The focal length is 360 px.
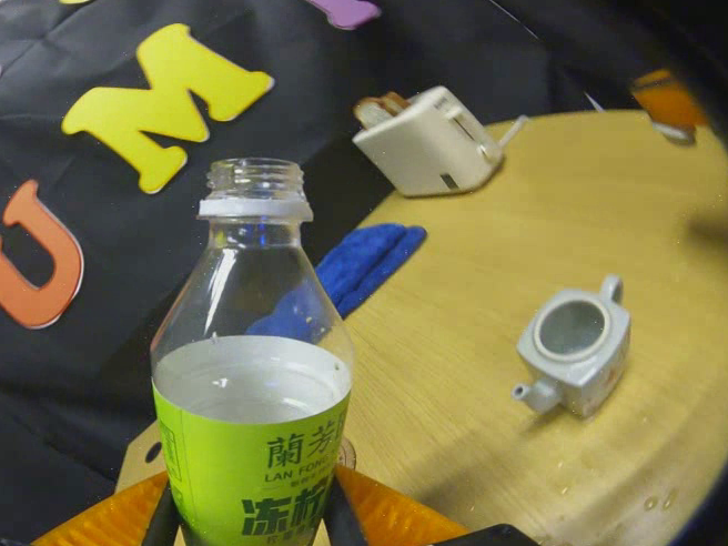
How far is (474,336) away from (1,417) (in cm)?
95.3

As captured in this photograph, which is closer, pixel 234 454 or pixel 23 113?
pixel 234 454

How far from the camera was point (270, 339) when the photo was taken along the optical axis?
0.081 m

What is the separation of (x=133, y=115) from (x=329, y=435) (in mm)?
678

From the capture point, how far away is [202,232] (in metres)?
0.570

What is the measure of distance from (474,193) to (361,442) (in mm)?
414

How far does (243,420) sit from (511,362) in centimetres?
22.8

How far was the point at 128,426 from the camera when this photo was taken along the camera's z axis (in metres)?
0.585

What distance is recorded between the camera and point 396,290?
0.442 meters

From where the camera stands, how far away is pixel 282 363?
8.0cm

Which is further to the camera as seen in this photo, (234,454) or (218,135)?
(218,135)

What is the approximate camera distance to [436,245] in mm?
464

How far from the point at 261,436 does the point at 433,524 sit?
0.064m

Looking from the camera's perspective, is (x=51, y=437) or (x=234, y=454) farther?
(x=51, y=437)

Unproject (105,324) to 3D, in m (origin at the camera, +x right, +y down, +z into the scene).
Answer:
(-0.486, 0.101, 0.538)

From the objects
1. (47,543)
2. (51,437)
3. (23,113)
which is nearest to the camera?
(47,543)

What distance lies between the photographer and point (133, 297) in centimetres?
55.1

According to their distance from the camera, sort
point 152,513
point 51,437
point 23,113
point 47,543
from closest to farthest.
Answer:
point 47,543 < point 152,513 < point 23,113 < point 51,437

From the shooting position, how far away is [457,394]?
25.4 centimetres

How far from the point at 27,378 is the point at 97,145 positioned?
1.968 feet

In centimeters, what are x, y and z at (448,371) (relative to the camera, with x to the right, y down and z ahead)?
(7.5, 8.7, 28.1)

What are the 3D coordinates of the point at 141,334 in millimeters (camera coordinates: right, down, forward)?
(-420, 127, 568)

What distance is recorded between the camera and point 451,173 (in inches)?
18.31
